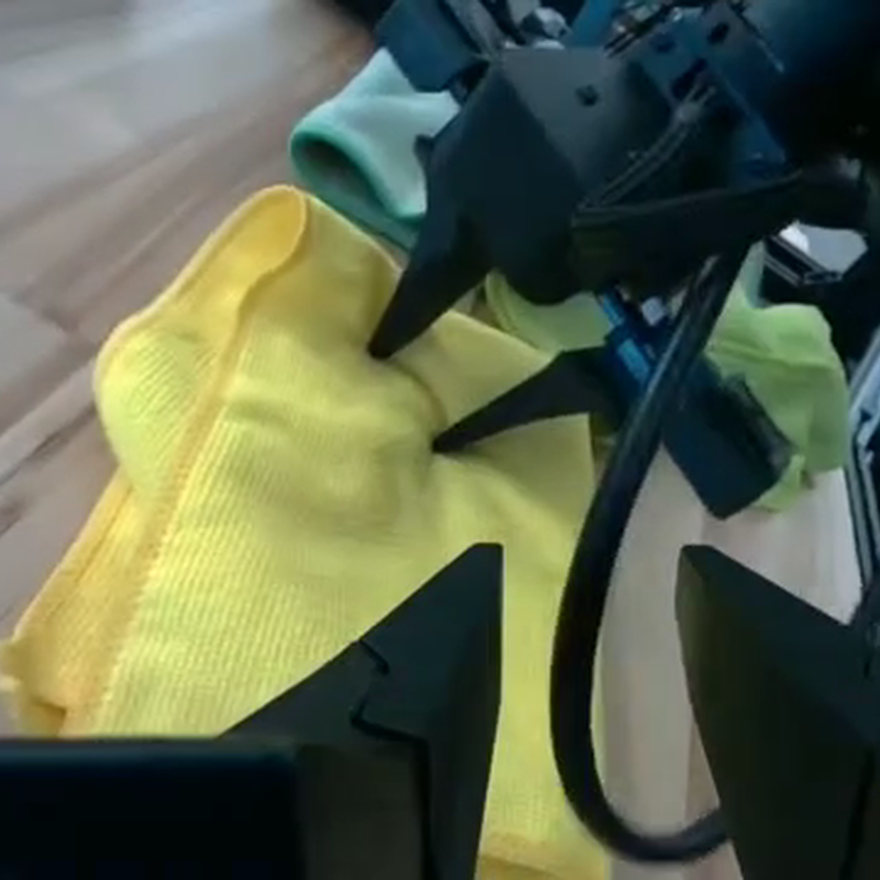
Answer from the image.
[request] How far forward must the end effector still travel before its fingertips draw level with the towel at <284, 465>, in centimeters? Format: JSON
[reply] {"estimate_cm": 12}
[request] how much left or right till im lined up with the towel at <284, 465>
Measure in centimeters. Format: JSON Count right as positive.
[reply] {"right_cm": -8}
